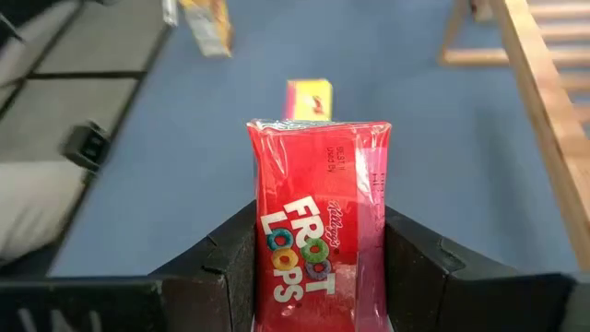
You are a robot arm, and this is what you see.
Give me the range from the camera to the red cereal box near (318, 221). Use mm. Roughly 84 millimeters.
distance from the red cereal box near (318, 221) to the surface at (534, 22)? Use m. Approximately 0.278 meters.
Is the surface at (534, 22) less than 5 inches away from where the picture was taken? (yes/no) No.
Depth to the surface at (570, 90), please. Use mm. Roughly 207 millimeters.
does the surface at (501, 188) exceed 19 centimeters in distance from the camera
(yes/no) Yes.
